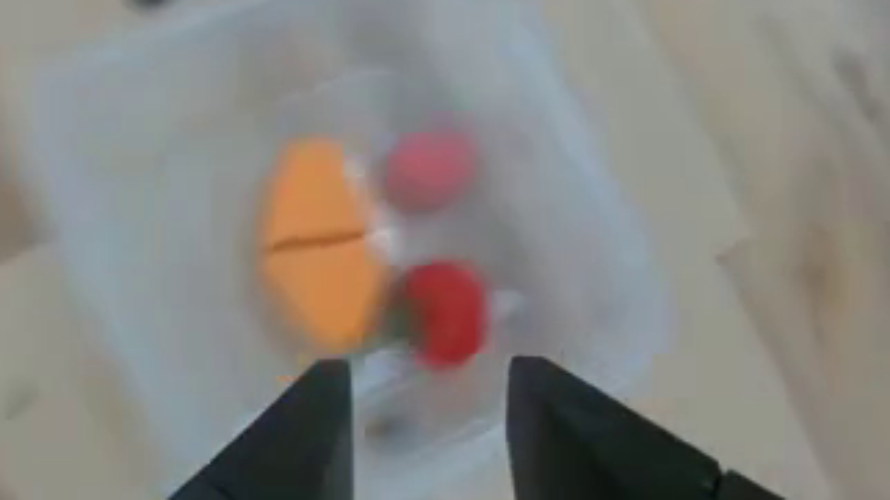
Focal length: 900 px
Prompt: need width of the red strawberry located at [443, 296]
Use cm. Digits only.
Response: 3.1

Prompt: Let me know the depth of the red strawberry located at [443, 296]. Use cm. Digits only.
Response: 32.5

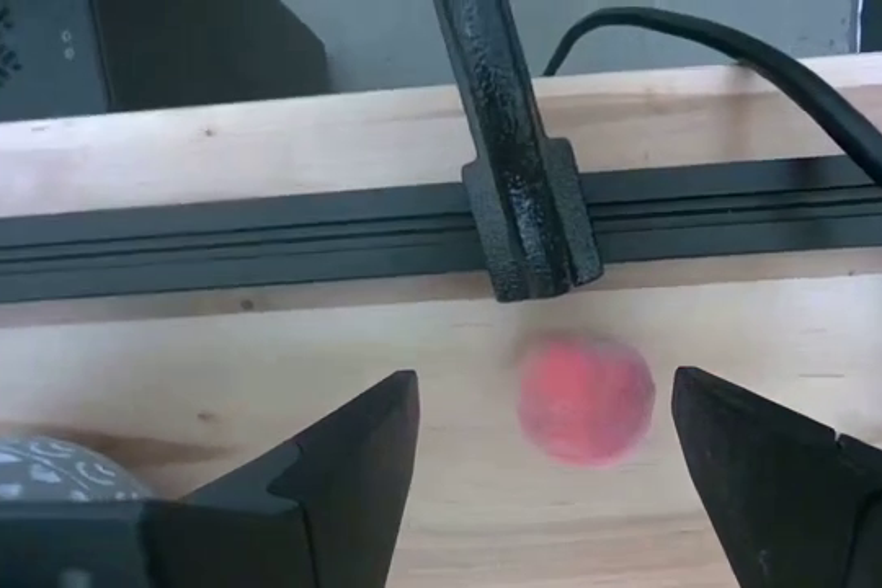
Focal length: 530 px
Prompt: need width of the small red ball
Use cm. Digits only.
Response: 3.4

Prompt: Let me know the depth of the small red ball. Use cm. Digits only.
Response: 13.2

